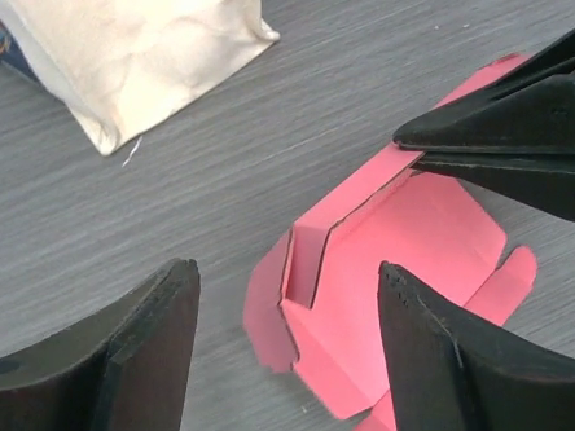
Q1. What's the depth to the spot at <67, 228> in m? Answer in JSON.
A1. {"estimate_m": 0.334}

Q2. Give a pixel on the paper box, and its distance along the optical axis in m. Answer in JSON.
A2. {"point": [415, 232], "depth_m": 0.304}

